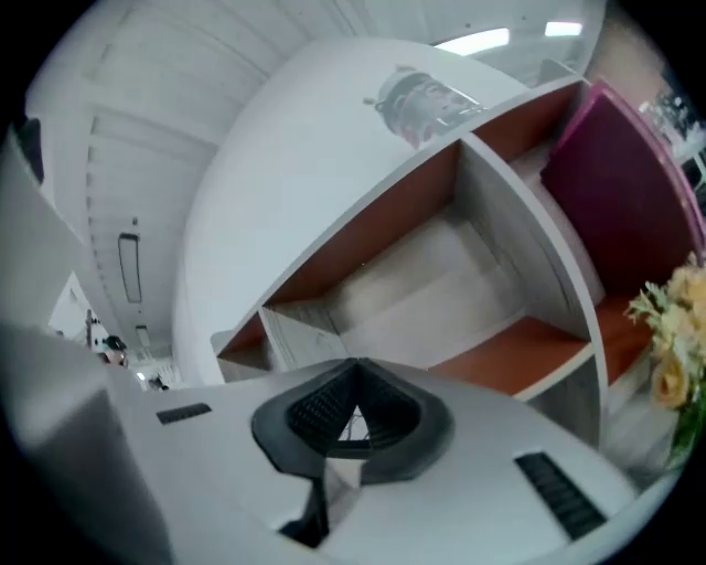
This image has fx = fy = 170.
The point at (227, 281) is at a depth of 55.7 cm.
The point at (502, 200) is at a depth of 11.4 cm.
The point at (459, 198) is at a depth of 19.1 cm.
